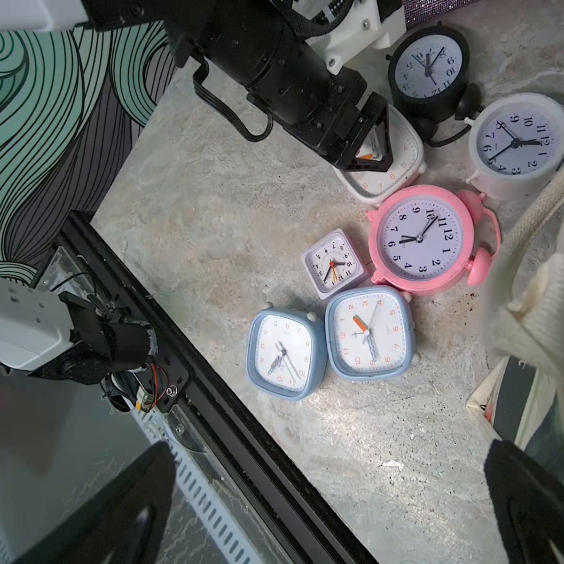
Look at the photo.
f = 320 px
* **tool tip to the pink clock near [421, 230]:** 0.287 metres
